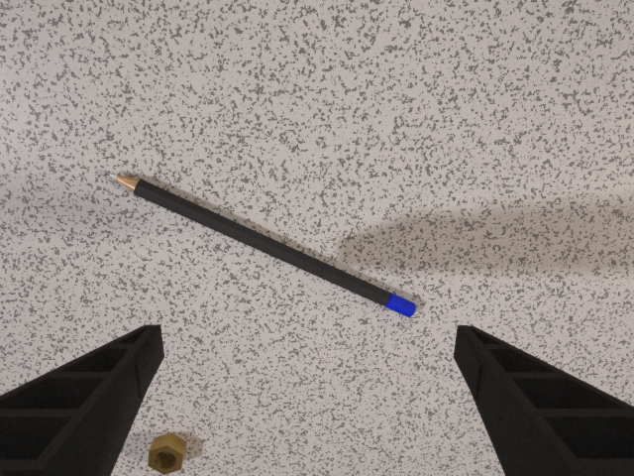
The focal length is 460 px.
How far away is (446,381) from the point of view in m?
0.221

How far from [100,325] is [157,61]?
116 mm

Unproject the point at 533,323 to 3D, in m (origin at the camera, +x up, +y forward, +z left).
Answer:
(-0.040, 0.212, -0.100)

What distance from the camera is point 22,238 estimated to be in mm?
189

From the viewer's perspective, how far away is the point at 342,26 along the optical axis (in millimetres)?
167

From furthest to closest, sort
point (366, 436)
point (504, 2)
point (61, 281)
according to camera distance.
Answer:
point (366, 436)
point (61, 281)
point (504, 2)

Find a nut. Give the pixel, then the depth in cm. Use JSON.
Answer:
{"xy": [163, 459], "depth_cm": 22.6}

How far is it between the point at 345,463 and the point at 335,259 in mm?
114

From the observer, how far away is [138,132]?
0.579 feet

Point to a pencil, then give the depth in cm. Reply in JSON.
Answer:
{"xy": [265, 244], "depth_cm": 18.7}

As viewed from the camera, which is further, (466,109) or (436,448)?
(436,448)

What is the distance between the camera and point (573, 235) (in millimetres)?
198

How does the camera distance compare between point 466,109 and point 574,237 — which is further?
point 574,237

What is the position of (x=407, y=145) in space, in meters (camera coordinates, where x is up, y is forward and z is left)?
(0.037, 0.182, -0.036)

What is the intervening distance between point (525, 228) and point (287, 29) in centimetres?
12.6

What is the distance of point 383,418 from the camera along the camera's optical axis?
227 mm

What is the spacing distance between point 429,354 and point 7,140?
0.198 m

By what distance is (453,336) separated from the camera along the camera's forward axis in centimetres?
21.3

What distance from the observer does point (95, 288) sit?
0.198 metres
